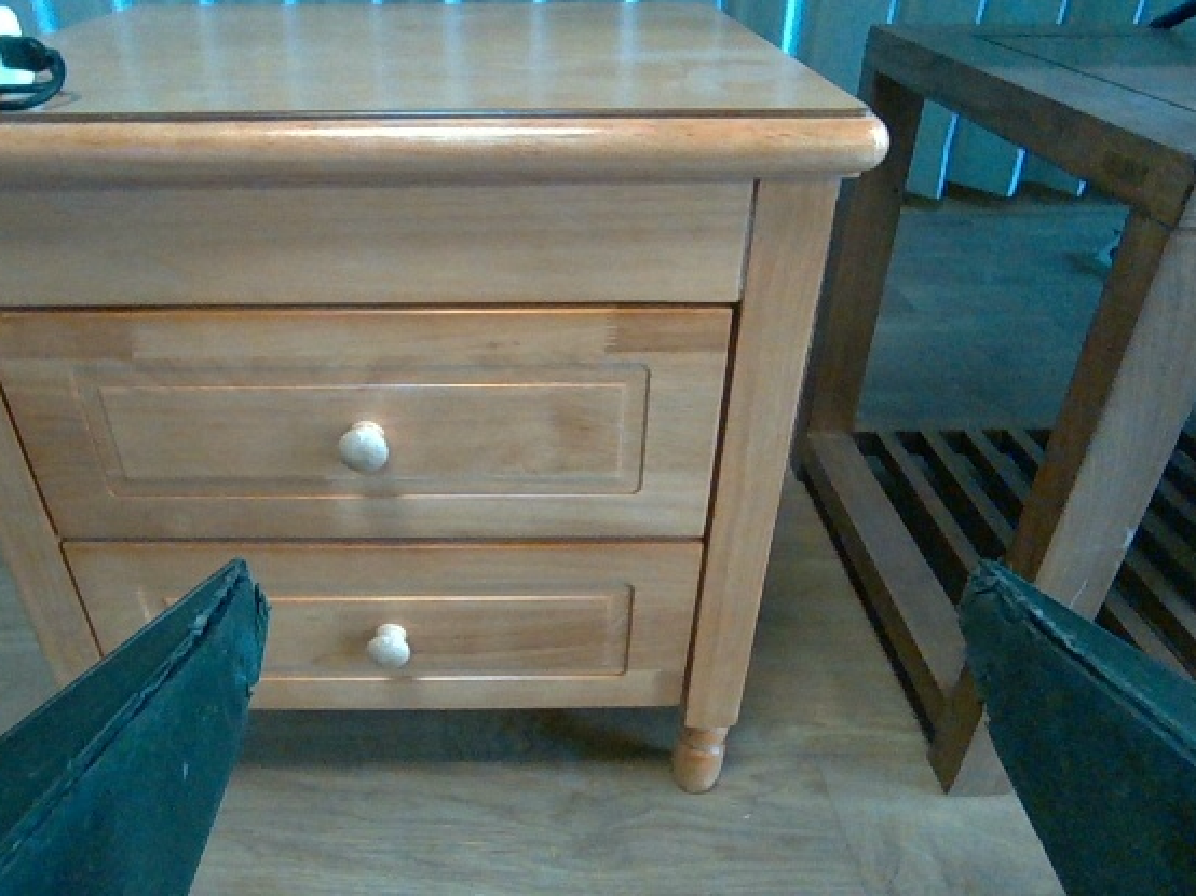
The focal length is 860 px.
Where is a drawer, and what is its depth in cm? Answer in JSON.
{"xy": [191, 422], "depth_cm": 44.5}
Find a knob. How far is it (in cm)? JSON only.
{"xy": [387, 648], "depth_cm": 51.2}
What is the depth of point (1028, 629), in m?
0.09
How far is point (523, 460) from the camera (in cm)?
46.0
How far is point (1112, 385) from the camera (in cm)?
44.4
